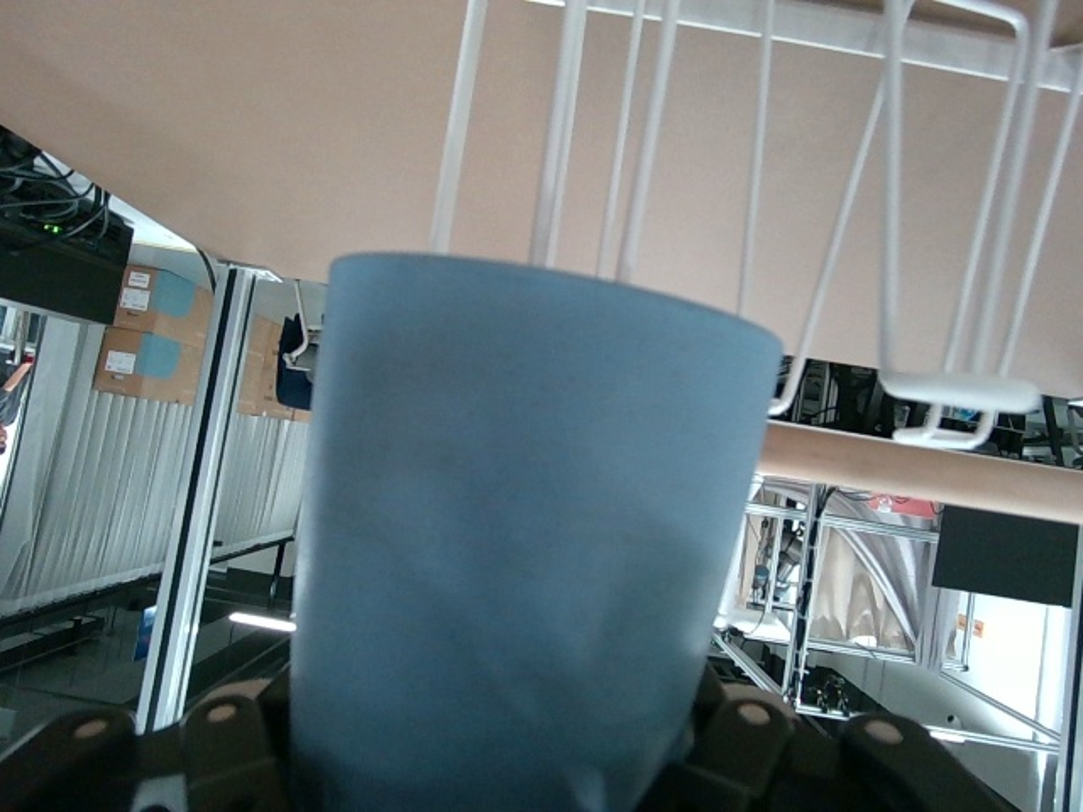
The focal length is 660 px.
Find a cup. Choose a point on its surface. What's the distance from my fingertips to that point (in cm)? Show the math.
Where the fingertips would meet: at (505, 661), depth: about 16.4 cm
Cup: at (527, 542), depth: about 8.3 cm
Forward = object depth - fingertip depth = 8.3 - 16.4 = -8.1 cm
Right of the fingertips: about 0.8 cm
Down from the fingertips: about -4.6 cm
Total distance = sqrt(forward^2 + right^2 + down^2) = sqrt((-8.1)^2 + 0.8^2 + (-4.6)^2) = 9.3 cm
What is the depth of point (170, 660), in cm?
78.2
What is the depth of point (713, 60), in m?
0.287
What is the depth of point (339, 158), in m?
0.455
